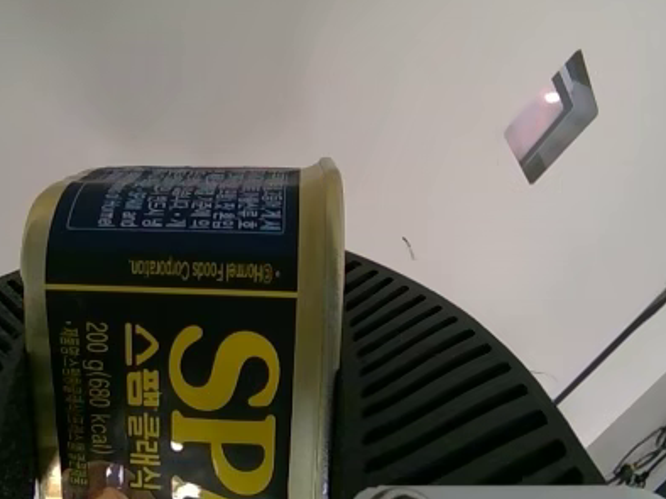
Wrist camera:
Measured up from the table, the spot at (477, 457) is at 15.0 centimetres.
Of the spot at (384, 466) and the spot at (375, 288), the spot at (375, 288) is lower.
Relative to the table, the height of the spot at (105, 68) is 0.0 centimetres.
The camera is 17.3 centimetres above the table.
